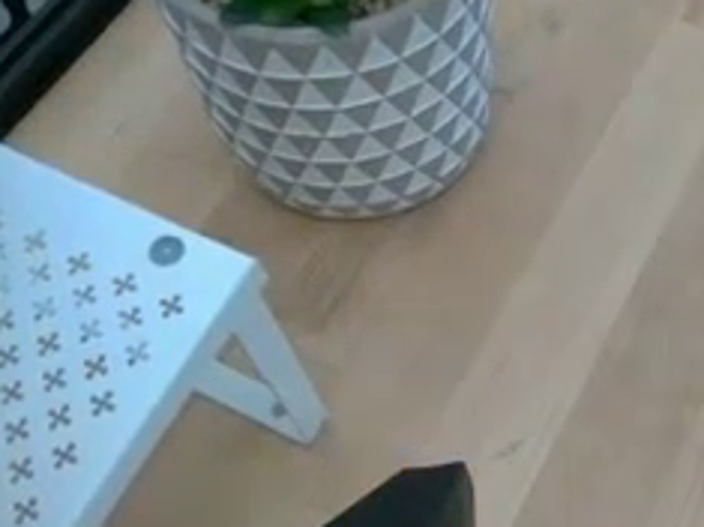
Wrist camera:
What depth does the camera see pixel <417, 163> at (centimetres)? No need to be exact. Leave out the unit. 41
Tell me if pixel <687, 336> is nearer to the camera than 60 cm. yes
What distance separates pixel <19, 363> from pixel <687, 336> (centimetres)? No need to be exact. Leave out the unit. 26
